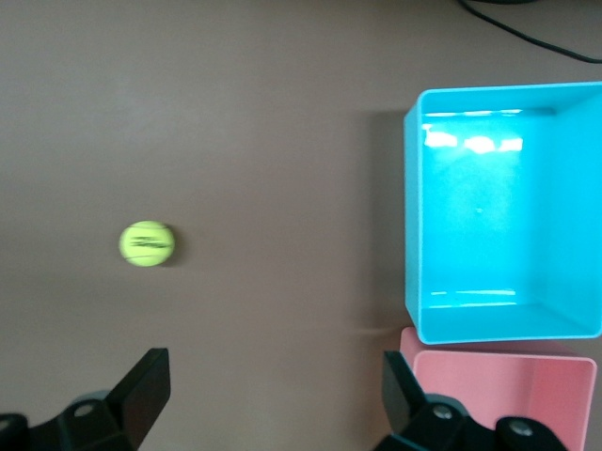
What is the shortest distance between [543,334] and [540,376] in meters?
0.150

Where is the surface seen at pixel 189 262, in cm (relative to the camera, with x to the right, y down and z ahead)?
(-17.4, 5.5, 55.7)

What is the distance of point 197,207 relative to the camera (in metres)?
0.547

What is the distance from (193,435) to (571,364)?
58.1 cm

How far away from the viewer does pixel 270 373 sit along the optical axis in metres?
0.575

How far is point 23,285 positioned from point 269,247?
390mm

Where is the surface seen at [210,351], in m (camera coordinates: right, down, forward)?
(-0.147, 0.197, 0.571)

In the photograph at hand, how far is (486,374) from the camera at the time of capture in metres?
0.570

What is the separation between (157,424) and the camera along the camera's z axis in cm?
58.4

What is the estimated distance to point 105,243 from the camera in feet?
1.819

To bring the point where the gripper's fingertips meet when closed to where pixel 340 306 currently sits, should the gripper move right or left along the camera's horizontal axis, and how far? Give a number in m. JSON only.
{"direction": "right", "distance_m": 0.068}

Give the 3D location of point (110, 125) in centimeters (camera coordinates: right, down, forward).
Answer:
(-28.4, -15.0, 53.3)

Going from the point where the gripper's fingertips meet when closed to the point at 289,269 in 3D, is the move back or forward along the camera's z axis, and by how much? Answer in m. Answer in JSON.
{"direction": "forward", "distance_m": 0.393}

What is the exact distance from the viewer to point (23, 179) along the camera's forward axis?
543 mm

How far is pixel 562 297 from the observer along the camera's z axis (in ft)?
1.705

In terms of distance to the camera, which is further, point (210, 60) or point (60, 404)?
point (60, 404)

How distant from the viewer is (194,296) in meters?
0.562

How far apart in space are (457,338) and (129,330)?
483 millimetres

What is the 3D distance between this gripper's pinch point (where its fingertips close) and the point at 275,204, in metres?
0.394

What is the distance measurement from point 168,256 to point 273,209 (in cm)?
17.6

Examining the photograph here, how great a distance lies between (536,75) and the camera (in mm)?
521

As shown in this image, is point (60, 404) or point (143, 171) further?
point (60, 404)

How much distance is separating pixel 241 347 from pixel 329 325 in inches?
5.63

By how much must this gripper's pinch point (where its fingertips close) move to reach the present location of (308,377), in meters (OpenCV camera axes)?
(0.020, 0.179, 0.412)
